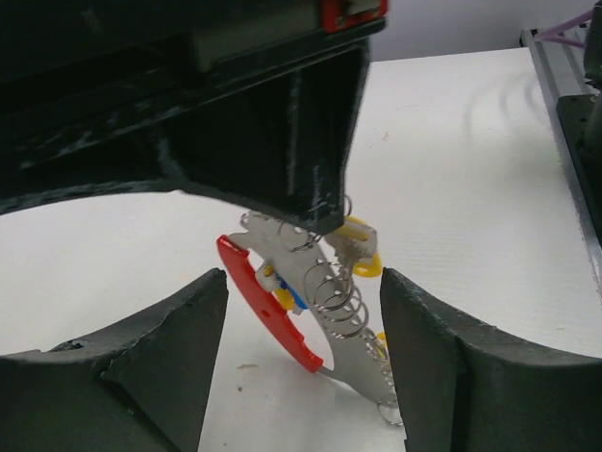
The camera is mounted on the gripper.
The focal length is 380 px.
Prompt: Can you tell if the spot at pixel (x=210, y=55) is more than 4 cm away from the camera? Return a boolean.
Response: true

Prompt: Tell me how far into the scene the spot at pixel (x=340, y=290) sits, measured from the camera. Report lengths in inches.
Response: 6.8 in

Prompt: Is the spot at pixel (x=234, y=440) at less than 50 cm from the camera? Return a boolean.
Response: true

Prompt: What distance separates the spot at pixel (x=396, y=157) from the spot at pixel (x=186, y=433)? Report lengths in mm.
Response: 355 mm

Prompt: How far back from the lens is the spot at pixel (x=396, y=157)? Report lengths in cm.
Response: 40.3 cm

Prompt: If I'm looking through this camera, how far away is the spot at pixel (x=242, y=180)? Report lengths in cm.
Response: 11.7 cm

